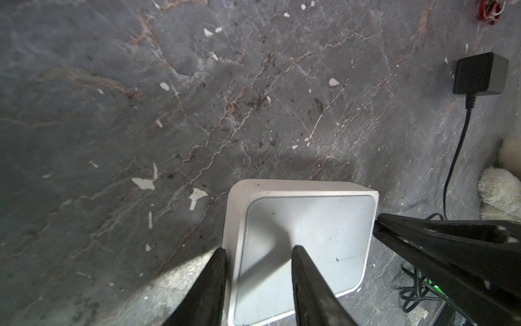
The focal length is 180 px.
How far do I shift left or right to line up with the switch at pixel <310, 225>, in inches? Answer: 1.1in to the right, more or less.
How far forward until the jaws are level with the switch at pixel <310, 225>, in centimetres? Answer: About 1.3cm along the axis.
